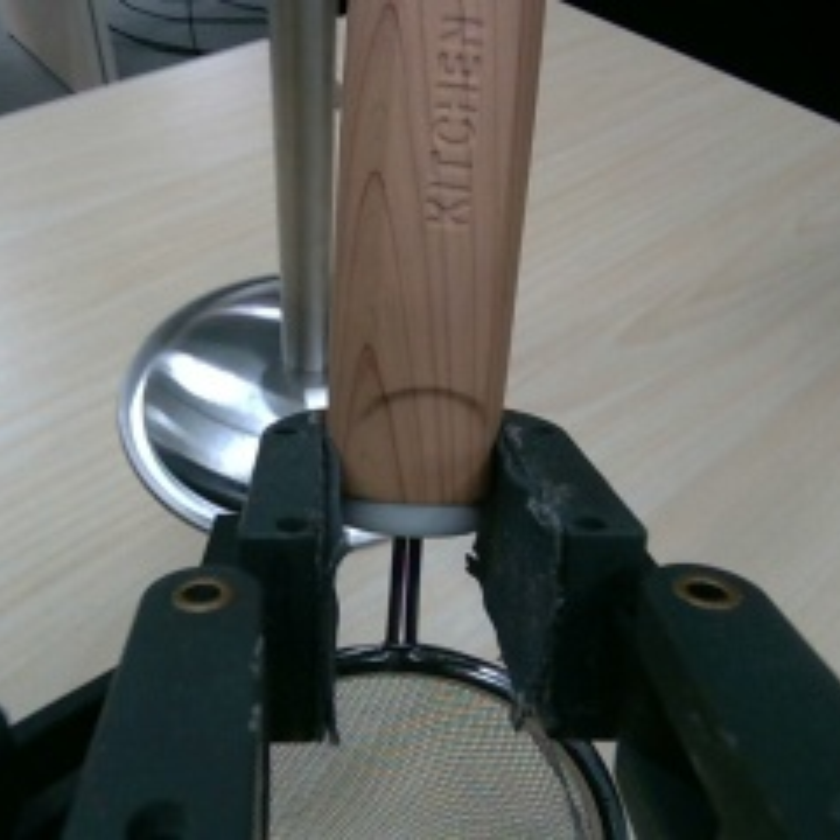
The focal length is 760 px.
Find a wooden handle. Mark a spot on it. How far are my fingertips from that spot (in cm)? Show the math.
Where the fingertips would meet: at (415, 464), depth ≈ 11.2 cm
Wooden handle: at (442, 54), depth ≈ 8.7 cm
Ahead = object depth - fingertip depth = 8.7 - 11.2 = -2.5 cm
Right of the fingertips ≈ 0.1 cm
Down from the fingertips ≈ -4.9 cm
Distance = √(ahead² + right² + down²) = √((-2.5)² + 0.1² + (-4.9)²) = 5.5 cm
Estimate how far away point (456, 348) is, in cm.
9.4
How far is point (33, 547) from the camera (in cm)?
24.9
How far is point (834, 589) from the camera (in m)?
0.255
